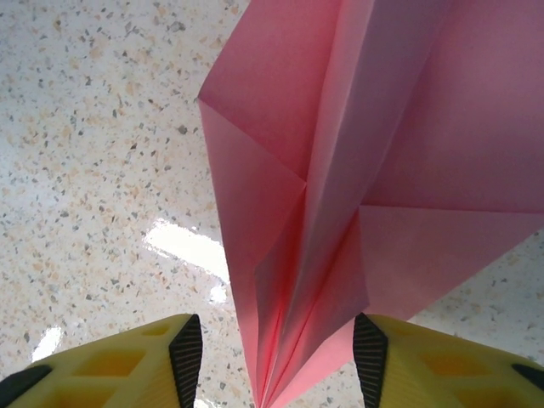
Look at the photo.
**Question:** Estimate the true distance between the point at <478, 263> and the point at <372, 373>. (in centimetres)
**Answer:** Best guess: 5.3 centimetres.

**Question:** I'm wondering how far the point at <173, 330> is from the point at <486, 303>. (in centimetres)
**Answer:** Approximately 10.0 centimetres.

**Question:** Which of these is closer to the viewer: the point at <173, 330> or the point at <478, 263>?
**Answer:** It looks like the point at <173, 330> is nearer.

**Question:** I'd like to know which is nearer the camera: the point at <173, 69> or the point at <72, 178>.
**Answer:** The point at <173, 69> is closer to the camera.

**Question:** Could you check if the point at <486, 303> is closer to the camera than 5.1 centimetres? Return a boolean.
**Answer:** False

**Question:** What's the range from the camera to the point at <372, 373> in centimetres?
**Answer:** The camera is 7.9 centimetres from the point at <372, 373>.

